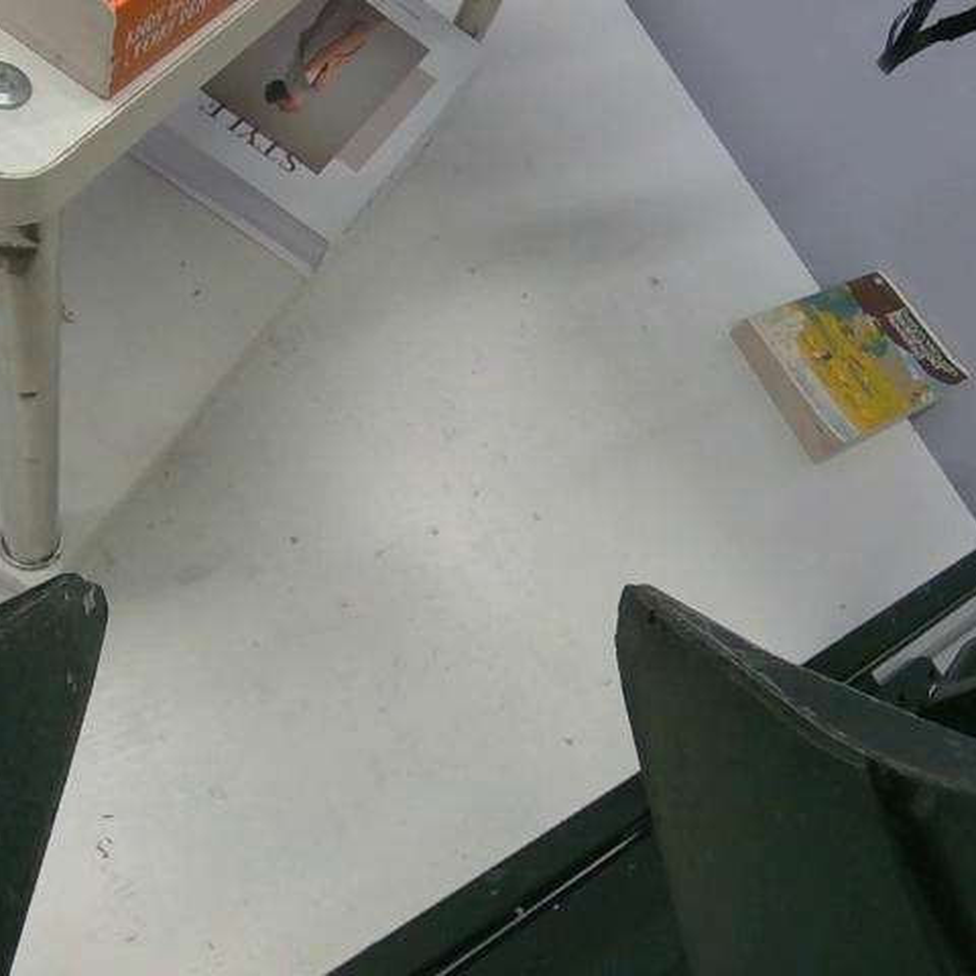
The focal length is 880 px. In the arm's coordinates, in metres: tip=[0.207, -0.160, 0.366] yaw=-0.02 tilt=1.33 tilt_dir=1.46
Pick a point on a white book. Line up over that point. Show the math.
White book: at (303, 131)
Where the gripper would land: (141, 800)
Offset right in the picture ≈ 0.039 m
Offset up in the picture ≈ 0.373 m
Picture right, in the arm's axes = (cos(yaw), sin(yaw)) = (cos(-0.02), sin(-0.02)) = (1.000, -0.020)
Picture up, in the arm's axes = (-sin(yaw), cos(yaw)) = (0.020, 1.000)
Move = offset right * picture right + offset up * picture up = 0.039 * (1.000, -0.020) + 0.373 * (0.020, 1.000) = (0.046, 0.372) m
Goal = tip + move = (0.207, -0.160) + (0.046, 0.372) = (0.253, 0.212) m
Distance to move = sqrt(0.046^2 + 0.372^2) = 0.375 m
Lined up to begin with (within 0.02 m)? 0.375 >= 0.02, so no
